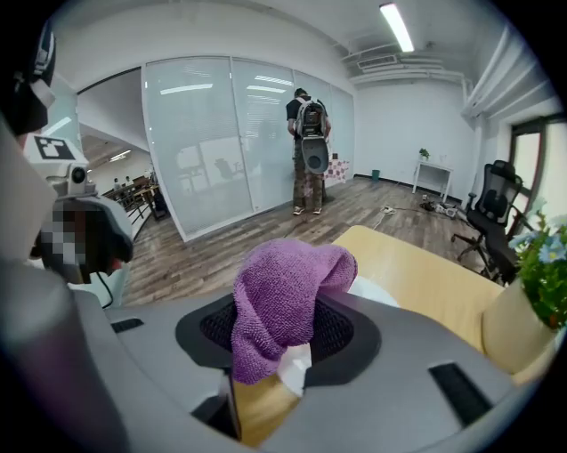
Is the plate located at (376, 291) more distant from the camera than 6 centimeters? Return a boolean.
True
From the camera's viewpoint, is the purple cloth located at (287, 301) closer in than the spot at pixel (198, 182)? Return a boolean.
True
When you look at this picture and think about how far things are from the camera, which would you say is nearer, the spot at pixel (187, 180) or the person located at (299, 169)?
The spot at pixel (187, 180)
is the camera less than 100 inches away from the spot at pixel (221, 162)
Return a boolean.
True
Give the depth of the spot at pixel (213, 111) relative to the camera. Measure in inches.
49.0 inches
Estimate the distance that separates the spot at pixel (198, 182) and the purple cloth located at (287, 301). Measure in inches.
74.8 inches
